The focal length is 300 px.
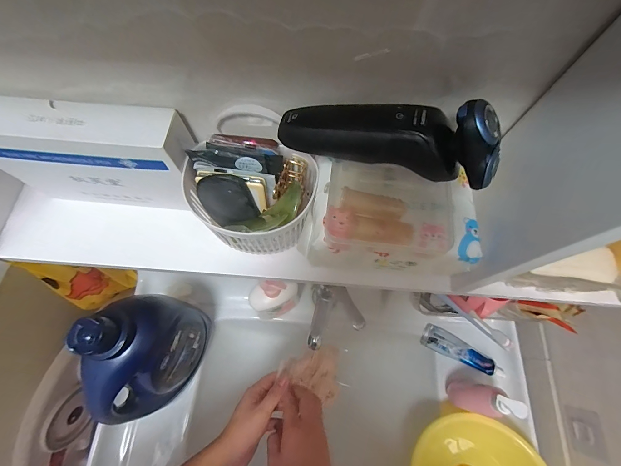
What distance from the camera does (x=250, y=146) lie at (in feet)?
0.817

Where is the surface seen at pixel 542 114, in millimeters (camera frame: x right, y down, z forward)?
(160, -82, 203)

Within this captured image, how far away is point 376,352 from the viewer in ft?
2.268

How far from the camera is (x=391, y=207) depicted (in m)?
0.242

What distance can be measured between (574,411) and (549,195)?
1.769 ft

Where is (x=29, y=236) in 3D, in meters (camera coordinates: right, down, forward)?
(-0.321, 0.004, 0.337)

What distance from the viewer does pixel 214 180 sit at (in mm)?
252

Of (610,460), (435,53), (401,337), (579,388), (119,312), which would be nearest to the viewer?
(435,53)

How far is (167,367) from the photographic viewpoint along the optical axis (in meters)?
0.462

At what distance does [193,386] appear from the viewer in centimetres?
59.6

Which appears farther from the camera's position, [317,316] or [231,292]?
[231,292]

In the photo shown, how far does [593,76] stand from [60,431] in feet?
2.906

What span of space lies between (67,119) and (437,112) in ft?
0.932

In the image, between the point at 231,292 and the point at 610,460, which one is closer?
the point at 610,460

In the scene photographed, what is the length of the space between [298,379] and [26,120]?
50.0 centimetres

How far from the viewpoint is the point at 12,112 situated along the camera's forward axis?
23.8 cm

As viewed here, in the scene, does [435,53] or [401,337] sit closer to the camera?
[435,53]

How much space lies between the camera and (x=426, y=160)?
20.5 centimetres

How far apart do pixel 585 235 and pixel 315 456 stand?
16.31 inches

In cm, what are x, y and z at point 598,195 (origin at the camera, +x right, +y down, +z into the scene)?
(15.8, -2.1, 16.2)

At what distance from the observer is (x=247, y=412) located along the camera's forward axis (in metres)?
0.437

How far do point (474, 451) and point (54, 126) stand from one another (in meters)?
0.762

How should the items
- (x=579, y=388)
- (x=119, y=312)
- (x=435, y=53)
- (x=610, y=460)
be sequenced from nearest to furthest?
(x=435, y=53), (x=119, y=312), (x=610, y=460), (x=579, y=388)
